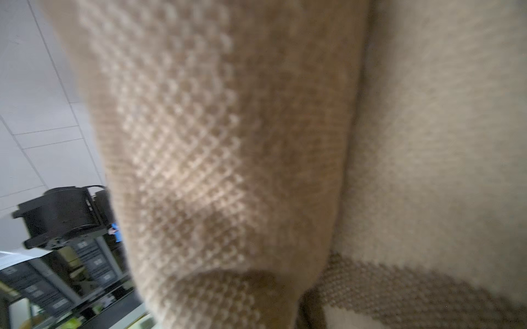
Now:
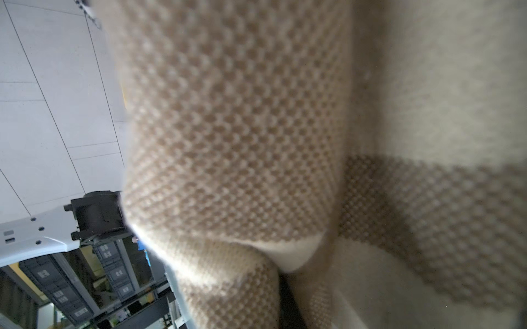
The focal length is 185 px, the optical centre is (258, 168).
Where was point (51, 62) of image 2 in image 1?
out of view
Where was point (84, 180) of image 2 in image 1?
[42, 170]
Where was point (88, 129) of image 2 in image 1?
[38, 112]
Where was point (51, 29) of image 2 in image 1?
out of view
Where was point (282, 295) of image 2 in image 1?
moved
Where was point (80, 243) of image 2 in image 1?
[44, 249]
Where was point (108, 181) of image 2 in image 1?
[72, 170]
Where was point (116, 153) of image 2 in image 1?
[79, 139]
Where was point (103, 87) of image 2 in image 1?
[51, 60]
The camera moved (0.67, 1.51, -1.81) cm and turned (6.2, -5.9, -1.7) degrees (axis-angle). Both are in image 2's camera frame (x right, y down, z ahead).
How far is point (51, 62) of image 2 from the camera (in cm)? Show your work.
Match in image 1: out of view, so can't triangulate
Estimated depth ≈ 46.7 cm
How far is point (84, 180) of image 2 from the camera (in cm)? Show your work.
Match in image 1: (42, 170)
Lens distortion: small
Without the rotation = (42, 170) rotated by (-6.2, 5.9, 1.7) degrees = (81, 183)
Shift in x = 81 - 84 = -3 px, too small to triangulate
Estimated depth ≈ 62.8 cm
